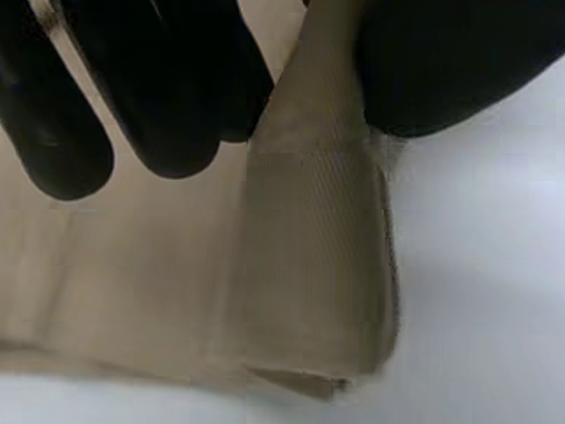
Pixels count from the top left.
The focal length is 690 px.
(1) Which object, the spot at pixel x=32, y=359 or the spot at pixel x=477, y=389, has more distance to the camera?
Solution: the spot at pixel x=32, y=359
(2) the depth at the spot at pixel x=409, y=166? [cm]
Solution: 23.6 centimeters
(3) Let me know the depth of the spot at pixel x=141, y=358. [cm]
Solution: 24.2 centimeters
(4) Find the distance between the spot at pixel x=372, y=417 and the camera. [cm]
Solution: 21.3 centimeters
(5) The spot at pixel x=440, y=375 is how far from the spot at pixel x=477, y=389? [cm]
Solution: 1.1 centimeters
